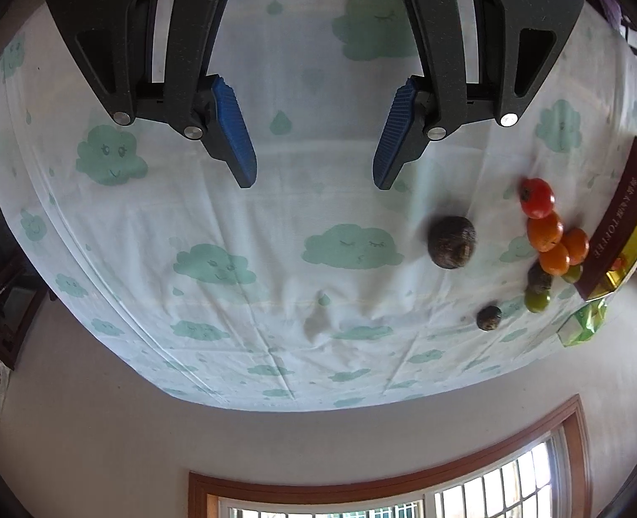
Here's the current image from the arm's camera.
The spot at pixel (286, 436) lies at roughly 0.658 meters from the camera.
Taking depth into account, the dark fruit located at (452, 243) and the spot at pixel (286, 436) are 0.775 meters apart.
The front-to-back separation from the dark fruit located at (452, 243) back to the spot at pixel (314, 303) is 0.072 meters.
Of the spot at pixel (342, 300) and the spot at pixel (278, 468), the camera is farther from the spot at pixel (278, 468).
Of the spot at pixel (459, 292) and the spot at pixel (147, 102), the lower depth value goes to the spot at pixel (147, 102).
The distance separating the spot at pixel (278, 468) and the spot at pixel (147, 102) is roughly 0.867 meters.
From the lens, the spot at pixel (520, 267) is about 0.215 meters away.
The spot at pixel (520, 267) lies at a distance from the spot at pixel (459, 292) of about 0.080 meters.
